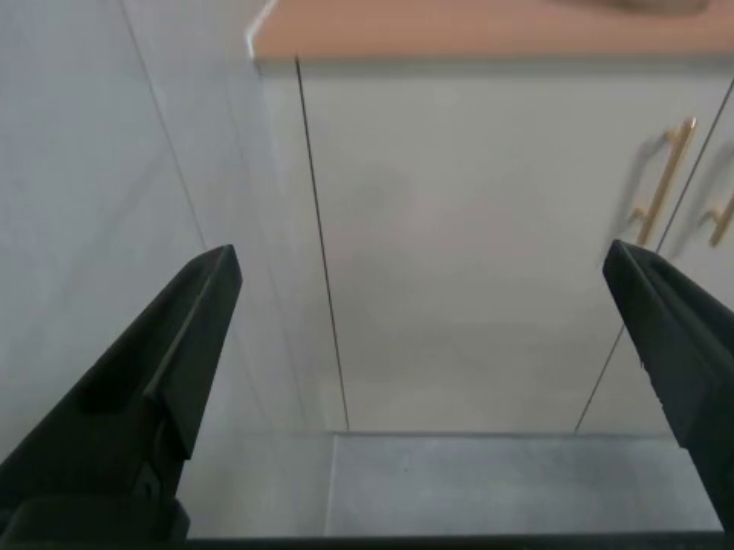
Taking 30 cm as the threshold, is the spot at pixel [3, 255] beyond it from the camera? Return a boolean.
=> false
How much farther into the scene does the spot at pixel [459, 202] lie than the spot at pixel [220, 507]?
=> 17.2 cm
Check which of the spot at pixel [589, 303] and the spot at pixel [150, 223] is farther from the camera.
=> the spot at pixel [589, 303]
